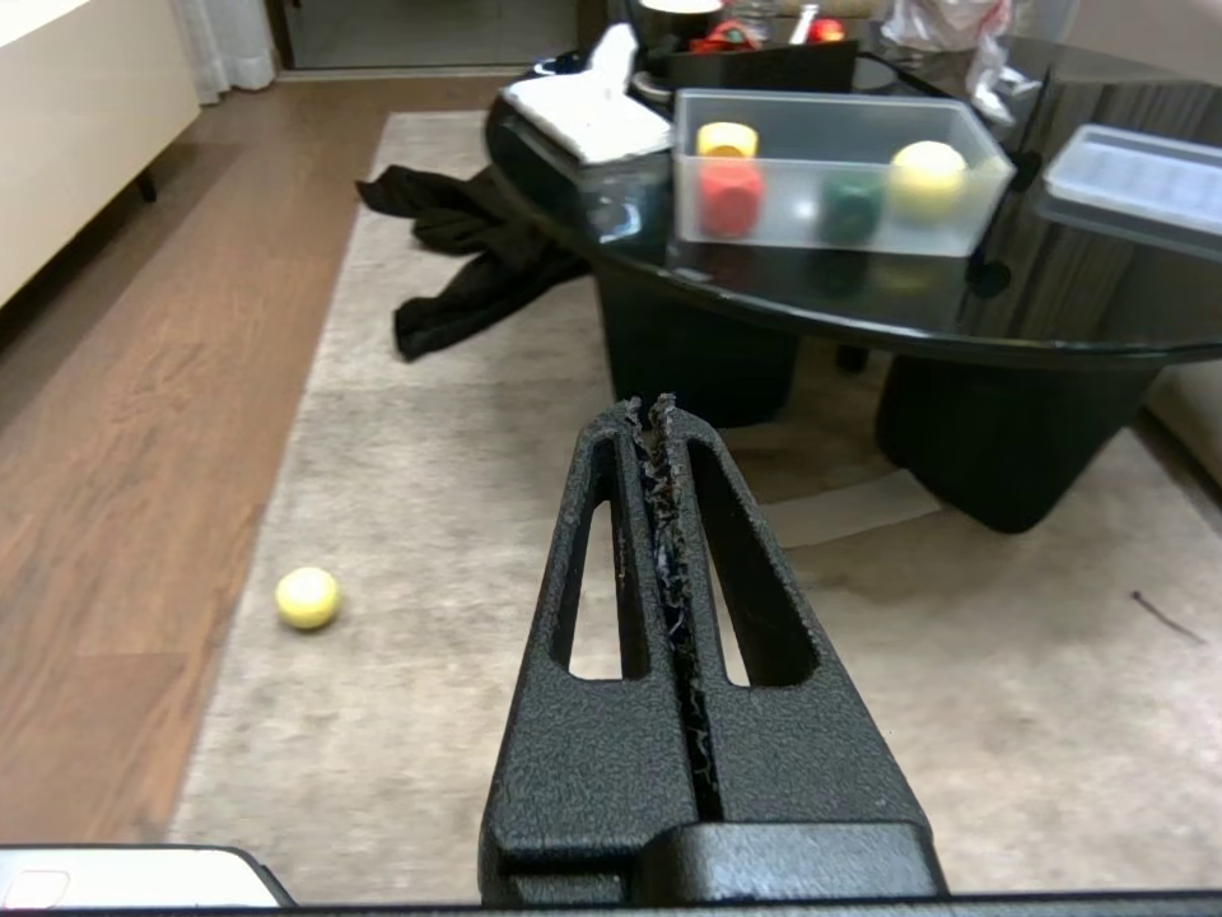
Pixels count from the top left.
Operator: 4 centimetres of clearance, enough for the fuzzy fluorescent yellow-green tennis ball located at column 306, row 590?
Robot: no
